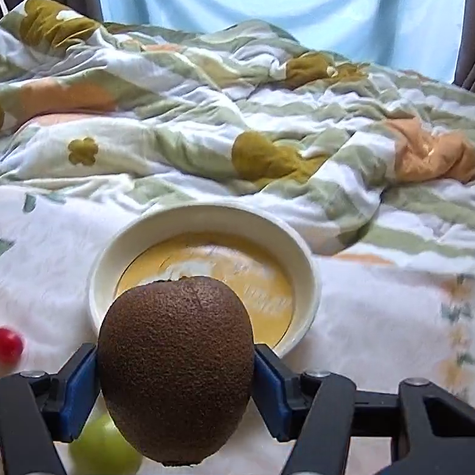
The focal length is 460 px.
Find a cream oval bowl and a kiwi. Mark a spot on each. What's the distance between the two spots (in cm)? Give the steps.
Cream oval bowl: pixel (227, 221), depth ≈ 43.7 cm
Kiwi: pixel (173, 342), depth ≈ 11.2 cm
Difference across the image ≈ 7.2 cm
Depth difference = 43.7 - 11.2 = 32.5 cm
Straight-line distance = √(difference across the image² + depth difference²) = √(7.2² + 32.5²) = 33.3 cm
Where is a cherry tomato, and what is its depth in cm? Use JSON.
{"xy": [7, 342], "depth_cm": 35.7}
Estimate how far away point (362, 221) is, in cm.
68.4
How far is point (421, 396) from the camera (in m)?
0.079
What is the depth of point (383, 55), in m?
1.285
